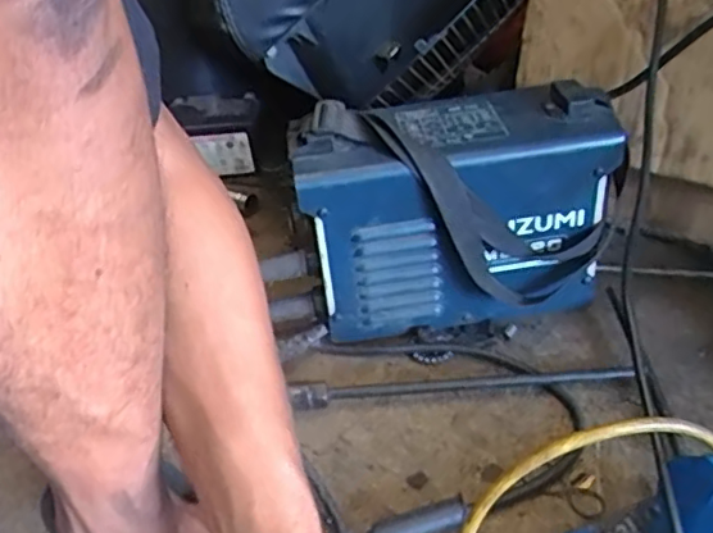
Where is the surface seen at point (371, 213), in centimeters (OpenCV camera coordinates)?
(1.2, -4.2, 57.1)

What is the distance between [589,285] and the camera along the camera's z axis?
63.5cm

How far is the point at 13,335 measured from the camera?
217mm

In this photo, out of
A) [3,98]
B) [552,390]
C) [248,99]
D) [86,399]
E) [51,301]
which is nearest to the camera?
[3,98]

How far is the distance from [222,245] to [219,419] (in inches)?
3.33

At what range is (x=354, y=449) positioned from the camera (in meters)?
0.554

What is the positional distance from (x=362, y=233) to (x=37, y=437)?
1.124 feet

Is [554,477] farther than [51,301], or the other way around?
[554,477]

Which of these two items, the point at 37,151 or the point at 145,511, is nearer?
the point at 37,151

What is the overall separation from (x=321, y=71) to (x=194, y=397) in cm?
57.6

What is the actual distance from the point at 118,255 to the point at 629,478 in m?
0.429

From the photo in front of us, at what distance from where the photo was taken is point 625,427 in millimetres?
383

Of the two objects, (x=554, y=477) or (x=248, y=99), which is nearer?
(x=554, y=477)

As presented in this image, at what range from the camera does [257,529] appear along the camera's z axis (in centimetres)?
29.9

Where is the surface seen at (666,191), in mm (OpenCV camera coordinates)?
(284, -69, 657)

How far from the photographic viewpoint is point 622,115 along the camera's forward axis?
61.7 centimetres

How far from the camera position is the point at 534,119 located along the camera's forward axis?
0.583 m

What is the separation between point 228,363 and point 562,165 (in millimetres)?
353

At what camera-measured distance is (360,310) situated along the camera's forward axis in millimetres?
629

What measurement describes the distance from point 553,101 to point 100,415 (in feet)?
1.483

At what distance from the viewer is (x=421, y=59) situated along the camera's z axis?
64.4 centimetres

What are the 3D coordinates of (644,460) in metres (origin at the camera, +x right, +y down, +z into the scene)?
(0.211, 0.142, 0.524)

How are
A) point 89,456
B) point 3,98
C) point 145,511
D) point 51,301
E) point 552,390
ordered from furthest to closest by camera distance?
point 552,390
point 145,511
point 89,456
point 51,301
point 3,98
